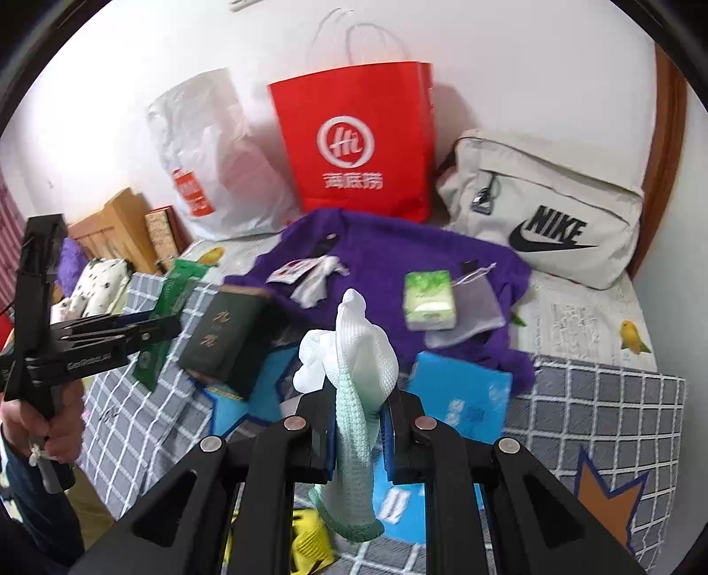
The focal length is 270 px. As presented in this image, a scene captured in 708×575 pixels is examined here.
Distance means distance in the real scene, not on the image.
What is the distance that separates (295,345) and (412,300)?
14.7cm

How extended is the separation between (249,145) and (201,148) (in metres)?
0.096

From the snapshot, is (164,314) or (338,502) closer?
(338,502)

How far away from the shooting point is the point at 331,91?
12.17 inches

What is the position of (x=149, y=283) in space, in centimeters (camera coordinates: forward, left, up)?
(43.2, 40.8, 1.3)

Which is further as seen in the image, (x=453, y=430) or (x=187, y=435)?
(x=187, y=435)

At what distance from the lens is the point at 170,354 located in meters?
0.329

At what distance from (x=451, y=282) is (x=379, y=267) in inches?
4.17

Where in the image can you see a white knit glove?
[354, 376]

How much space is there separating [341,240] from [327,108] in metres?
0.214

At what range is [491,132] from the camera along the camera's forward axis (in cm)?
30.8

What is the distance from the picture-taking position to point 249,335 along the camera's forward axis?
0.899ft

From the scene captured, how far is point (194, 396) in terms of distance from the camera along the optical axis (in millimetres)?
280

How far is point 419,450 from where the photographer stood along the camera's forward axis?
2.76 inches

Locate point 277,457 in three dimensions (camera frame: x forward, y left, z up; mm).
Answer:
(61, 21, -45)

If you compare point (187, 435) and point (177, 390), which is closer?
point (187, 435)

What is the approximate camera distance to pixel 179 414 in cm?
25.6

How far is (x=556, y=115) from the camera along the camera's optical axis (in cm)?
30.7
